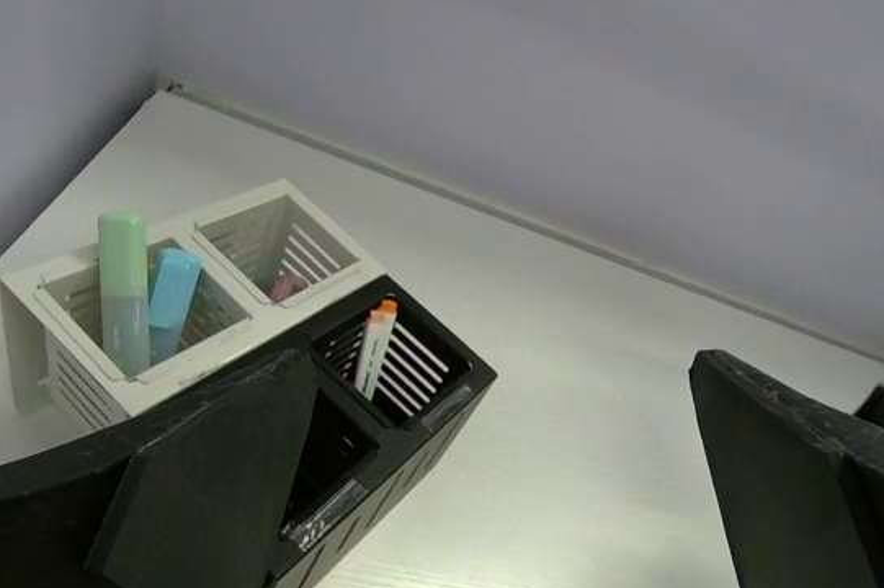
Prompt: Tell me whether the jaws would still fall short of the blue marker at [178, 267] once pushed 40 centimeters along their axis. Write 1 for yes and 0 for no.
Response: 0

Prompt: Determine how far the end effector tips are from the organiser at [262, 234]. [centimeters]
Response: 36.8 centimeters

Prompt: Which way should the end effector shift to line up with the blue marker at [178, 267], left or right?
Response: left

